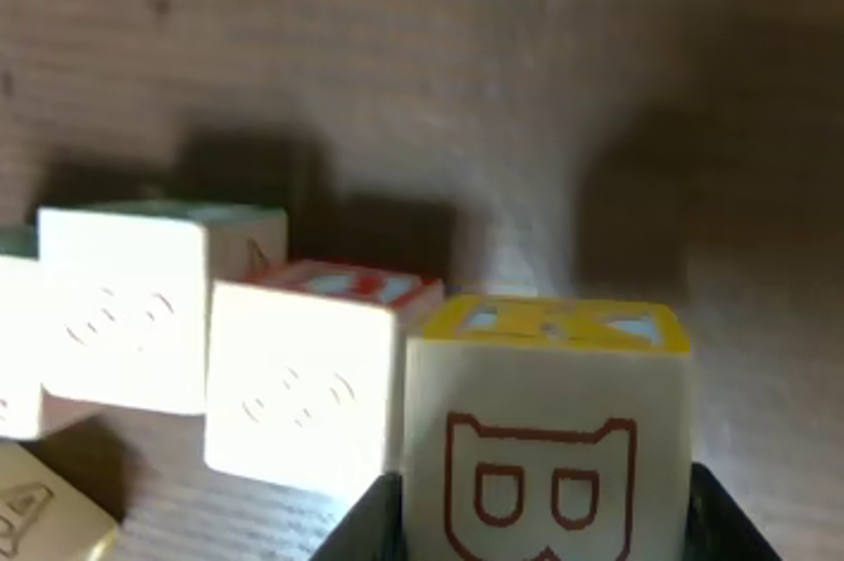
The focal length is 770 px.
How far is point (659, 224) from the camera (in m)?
0.134
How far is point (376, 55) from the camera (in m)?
0.139
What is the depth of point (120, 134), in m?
0.150
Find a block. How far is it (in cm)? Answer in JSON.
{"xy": [545, 376], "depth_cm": 8.1}
